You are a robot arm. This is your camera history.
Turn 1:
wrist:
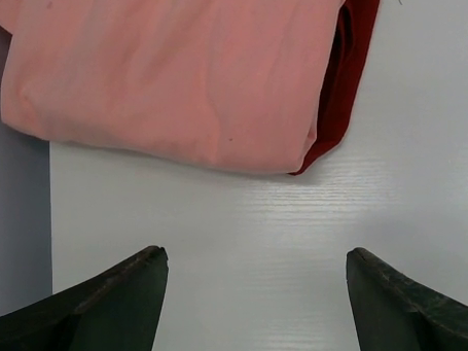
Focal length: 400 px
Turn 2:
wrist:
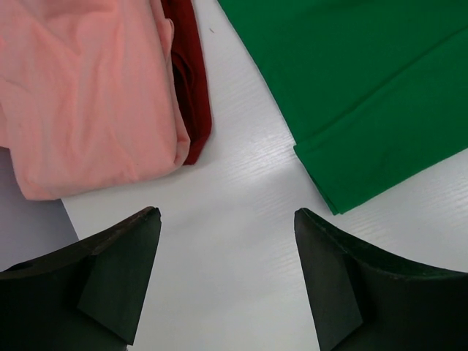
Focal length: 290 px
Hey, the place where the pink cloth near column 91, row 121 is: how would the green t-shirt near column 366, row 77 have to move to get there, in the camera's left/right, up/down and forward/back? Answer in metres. Left 0.261 meters / down 0.032 meters / forward 0.036 meters.
